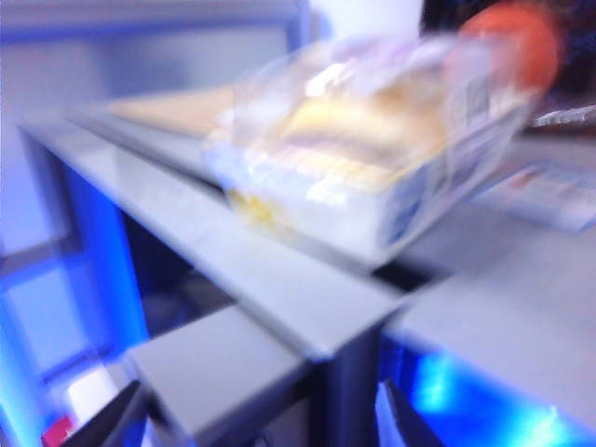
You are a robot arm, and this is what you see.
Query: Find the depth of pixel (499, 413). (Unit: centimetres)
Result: 9.6 cm from the camera.
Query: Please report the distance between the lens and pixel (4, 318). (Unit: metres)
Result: The depth is 0.510 m.
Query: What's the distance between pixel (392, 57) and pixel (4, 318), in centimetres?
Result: ~56.4 cm
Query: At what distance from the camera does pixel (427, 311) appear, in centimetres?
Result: Approximately 11.4 cm.
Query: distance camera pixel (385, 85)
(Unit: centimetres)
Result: Maybe 14.0 cm.
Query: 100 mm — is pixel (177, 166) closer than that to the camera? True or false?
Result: false
